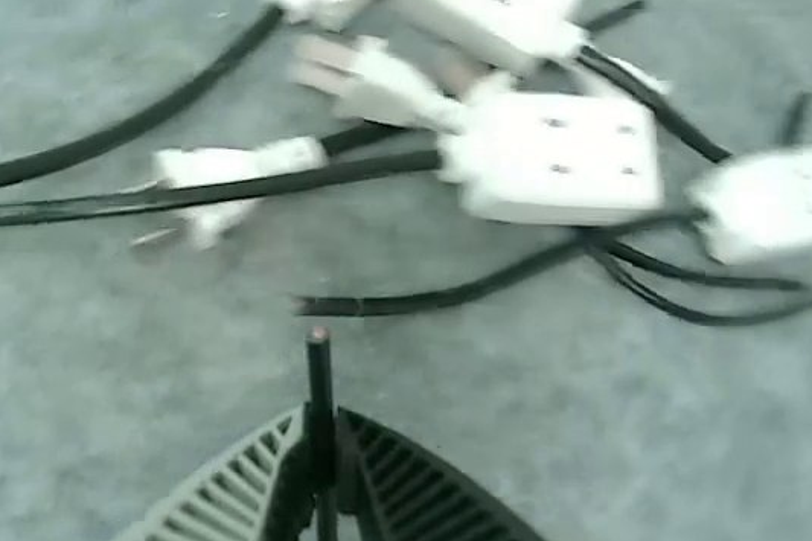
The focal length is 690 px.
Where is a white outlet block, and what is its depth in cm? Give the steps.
Location: (538, 157)
Edges: (549, 222), (554, 94)
Size in pixels = √((554 - 549)² + (222 - 94)²) = 128 px
Actual size ≈ 3.2 cm
Depth = focal length · actual size / size in pixels = 690 · 3.2 / 128 = 17.2 cm
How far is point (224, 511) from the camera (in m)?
0.093
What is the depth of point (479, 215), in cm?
17.9
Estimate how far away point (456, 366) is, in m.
0.185
